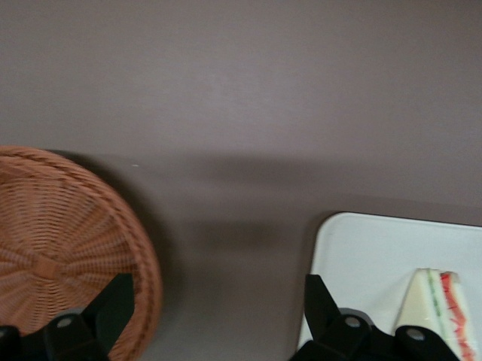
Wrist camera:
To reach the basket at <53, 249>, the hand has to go left.
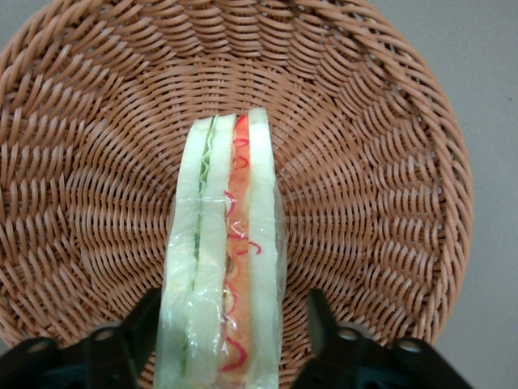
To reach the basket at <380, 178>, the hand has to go right.
